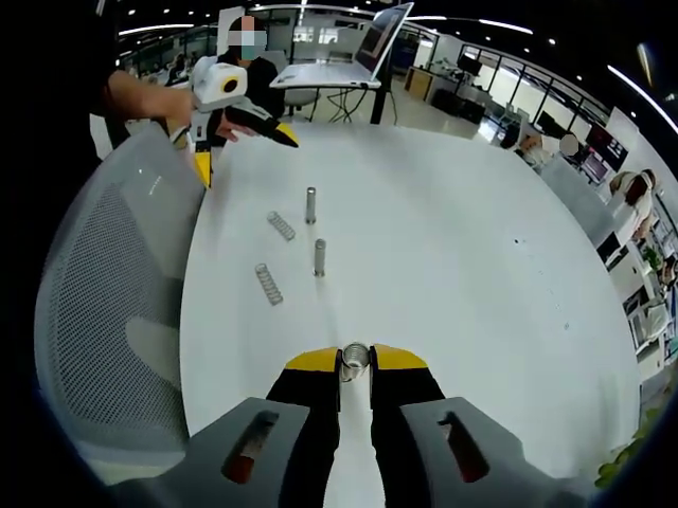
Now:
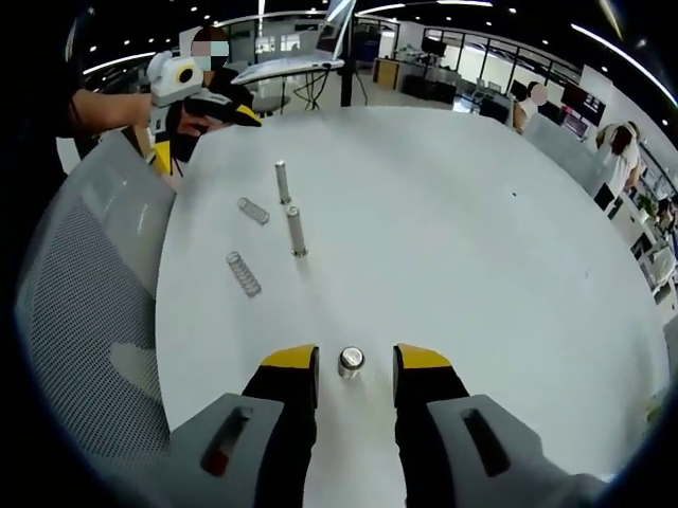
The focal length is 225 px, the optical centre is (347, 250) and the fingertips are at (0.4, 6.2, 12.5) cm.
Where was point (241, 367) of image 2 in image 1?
[259, 365]
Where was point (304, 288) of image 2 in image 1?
[321, 304]
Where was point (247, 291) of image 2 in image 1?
[271, 300]
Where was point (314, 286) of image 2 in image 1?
[329, 303]
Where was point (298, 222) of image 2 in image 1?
[322, 253]
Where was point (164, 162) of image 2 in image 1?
[203, 172]
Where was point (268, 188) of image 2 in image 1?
[296, 206]
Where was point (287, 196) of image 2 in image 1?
[313, 217]
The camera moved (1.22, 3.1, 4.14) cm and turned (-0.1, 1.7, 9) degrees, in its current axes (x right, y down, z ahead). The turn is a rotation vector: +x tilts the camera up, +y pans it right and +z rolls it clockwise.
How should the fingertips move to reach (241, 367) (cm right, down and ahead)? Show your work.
Same point in image 1: (259, 365)
Lens distortion: too large to triangulate
Depth by eye: about 15.5 cm
Right of the camera: about -9.0 cm
Down from the camera: about 9.8 cm
Offset = (right, down, depth) - fingertips = (-9.0, 9.8, 15.5) - (0.4, 6.2, 12.5) = (-9.4, 3.6, 3.0) cm
Between the fingers? no
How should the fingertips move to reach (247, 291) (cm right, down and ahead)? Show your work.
Same point in image 1: (271, 300)
Lens distortion: too large to triangulate
Depth by eye: about 20.0 cm
Right of the camera: about -9.6 cm
Down from the camera: about 3.9 cm
Offset = (right, down, depth) - fingertips = (-9.6, 3.9, 20.0) - (0.4, 6.2, 12.5) = (-10.0, -2.3, 7.5) cm
Between the fingers? no
